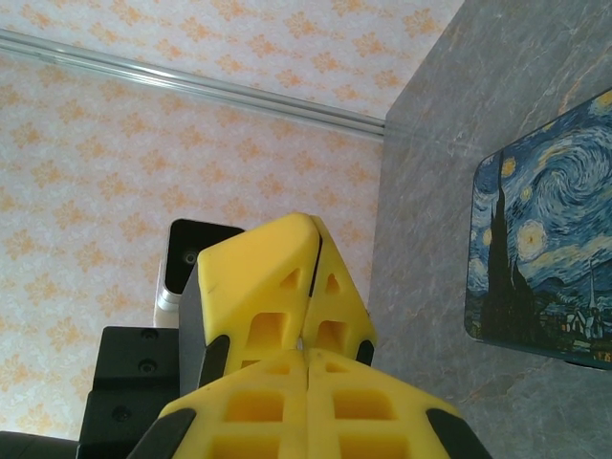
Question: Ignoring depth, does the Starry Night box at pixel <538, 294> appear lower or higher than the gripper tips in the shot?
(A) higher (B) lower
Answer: (A)

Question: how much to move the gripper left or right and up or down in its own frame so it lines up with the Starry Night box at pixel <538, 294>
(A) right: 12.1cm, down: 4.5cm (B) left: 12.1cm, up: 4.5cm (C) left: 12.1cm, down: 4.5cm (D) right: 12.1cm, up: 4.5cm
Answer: (A)

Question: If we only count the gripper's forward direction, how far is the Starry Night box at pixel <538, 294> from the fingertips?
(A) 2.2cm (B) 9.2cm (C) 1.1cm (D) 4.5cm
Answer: (B)

